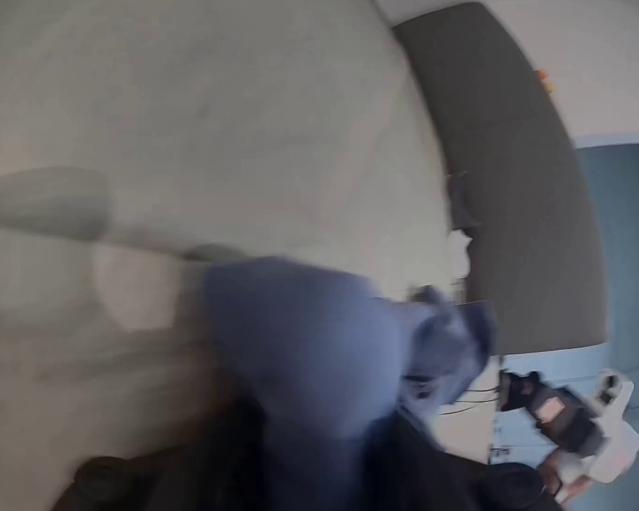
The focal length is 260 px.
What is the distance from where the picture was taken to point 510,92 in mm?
666

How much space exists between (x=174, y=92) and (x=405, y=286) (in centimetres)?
29.1

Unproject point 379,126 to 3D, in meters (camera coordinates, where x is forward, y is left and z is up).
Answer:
(0.328, -0.082, 0.177)

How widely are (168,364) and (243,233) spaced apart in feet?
0.222

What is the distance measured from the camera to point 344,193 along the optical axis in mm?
210

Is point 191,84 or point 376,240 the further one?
point 376,240

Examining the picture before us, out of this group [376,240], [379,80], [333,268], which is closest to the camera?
[333,268]

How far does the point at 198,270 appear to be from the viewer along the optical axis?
0.100 meters

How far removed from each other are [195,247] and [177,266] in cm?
1.1

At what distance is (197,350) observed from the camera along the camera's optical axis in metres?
0.093

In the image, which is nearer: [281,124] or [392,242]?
[281,124]

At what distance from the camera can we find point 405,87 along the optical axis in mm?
595

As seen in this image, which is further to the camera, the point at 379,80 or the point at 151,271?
the point at 379,80

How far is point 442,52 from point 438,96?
0.837ft

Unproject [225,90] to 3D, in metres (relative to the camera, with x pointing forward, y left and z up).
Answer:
(0.121, 0.051, 0.091)

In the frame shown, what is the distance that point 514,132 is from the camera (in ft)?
2.179

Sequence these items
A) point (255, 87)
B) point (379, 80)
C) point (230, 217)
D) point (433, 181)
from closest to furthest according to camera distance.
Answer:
point (230, 217) < point (255, 87) < point (379, 80) < point (433, 181)

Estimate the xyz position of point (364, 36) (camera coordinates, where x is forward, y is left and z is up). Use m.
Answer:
(0.395, -0.089, 0.429)

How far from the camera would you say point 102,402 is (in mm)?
58

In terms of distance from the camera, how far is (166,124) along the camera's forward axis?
0.302ft

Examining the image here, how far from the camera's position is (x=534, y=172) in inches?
24.62

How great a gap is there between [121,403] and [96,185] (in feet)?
0.248

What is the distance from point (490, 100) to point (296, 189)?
0.984 meters
